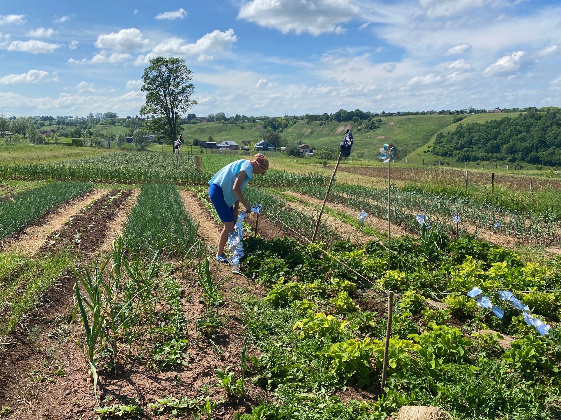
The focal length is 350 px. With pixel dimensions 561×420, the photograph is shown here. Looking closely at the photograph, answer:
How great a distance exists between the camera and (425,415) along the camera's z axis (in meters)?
1.99

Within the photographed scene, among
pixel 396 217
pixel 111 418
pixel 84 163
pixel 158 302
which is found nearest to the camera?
pixel 111 418

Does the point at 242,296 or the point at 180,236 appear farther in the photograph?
the point at 180,236

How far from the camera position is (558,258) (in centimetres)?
557

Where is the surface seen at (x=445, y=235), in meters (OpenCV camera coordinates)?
(2.81, 0.44, 6.01)

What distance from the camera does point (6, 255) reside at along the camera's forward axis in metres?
4.46

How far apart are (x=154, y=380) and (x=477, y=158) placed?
6536 centimetres

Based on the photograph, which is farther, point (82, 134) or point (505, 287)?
point (82, 134)

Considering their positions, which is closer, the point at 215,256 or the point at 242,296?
the point at 242,296

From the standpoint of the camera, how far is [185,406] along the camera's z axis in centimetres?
227

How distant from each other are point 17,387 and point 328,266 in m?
3.31

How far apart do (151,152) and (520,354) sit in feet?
154

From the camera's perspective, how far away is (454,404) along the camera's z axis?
232 cm

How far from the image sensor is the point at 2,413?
2.21 m

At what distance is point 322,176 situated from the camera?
18.9 m

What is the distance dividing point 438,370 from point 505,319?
5.39 feet

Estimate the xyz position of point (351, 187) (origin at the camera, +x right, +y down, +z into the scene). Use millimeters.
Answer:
(2705, -855, 13438)

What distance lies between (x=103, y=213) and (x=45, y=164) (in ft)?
49.8

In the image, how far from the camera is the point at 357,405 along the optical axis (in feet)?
7.64

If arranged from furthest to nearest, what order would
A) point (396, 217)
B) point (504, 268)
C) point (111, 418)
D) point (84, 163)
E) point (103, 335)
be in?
point (84, 163), point (396, 217), point (504, 268), point (103, 335), point (111, 418)

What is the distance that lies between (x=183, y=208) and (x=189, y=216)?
69 cm

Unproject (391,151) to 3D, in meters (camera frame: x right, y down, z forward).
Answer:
(1.41, -0.74, 4.48)

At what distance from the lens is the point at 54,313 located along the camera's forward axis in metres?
3.55
